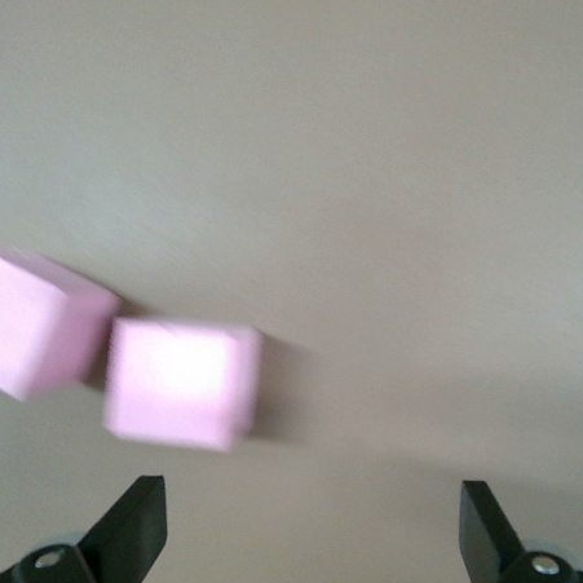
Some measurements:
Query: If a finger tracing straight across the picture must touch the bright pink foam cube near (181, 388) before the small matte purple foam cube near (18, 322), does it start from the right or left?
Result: right
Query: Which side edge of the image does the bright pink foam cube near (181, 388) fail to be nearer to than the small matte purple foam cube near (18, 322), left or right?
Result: left
